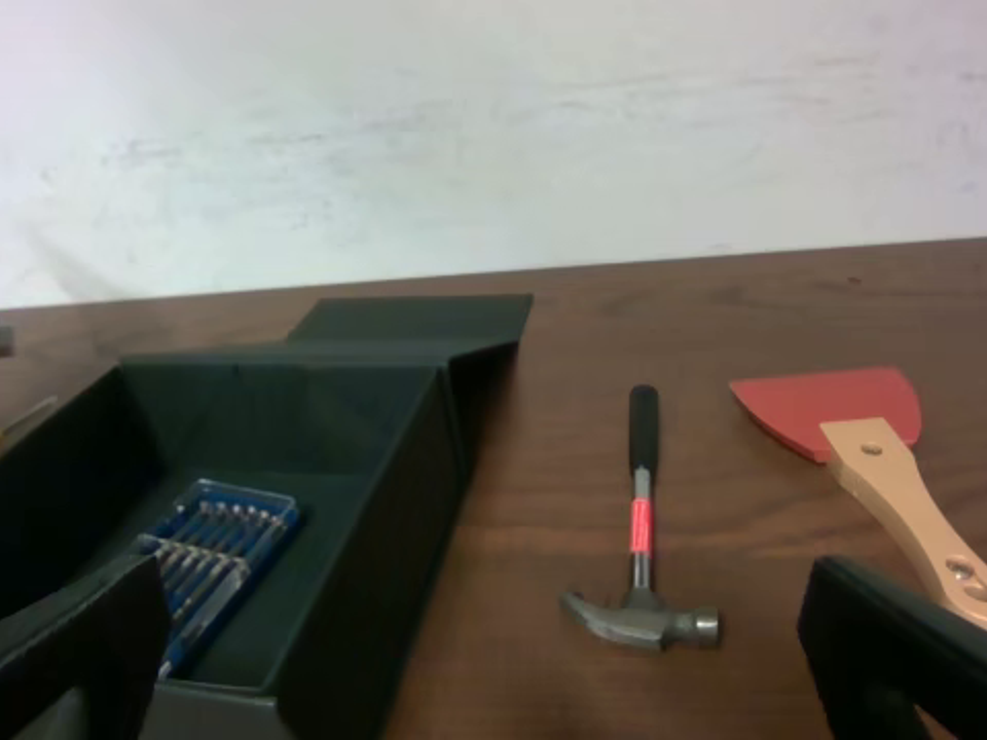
To drag the hammer at column 642, row 625 across to the cream handle at column 876, row 471, does it go up or down in the image?
up
The hammer at column 642, row 625 is the destination. Which way should the cream handle at column 876, row 471 be pushed: left or right?
left
Quick check: if the gripper pushes 2 inches straight ahead, do the fingertips stop short of the hammer at column 642, row 625?
yes
